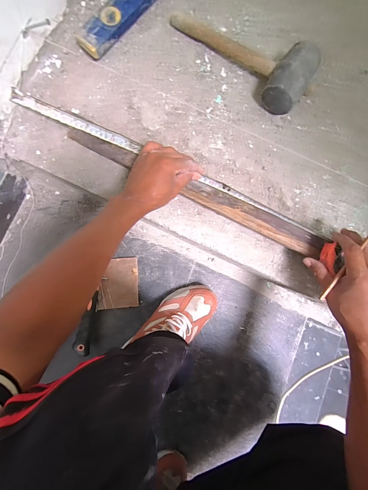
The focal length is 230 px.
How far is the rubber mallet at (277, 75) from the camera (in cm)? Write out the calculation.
Endpoints: (170, 25), (321, 57)
Physical size ≈ 29.6 cm
Apparent size = √((321 − 170)² + (57 − 25)²) = 154 px
Distance = focal length × physical size ÷ apparent size = 230 × 29.6 ÷ 154 = 44.2 cm
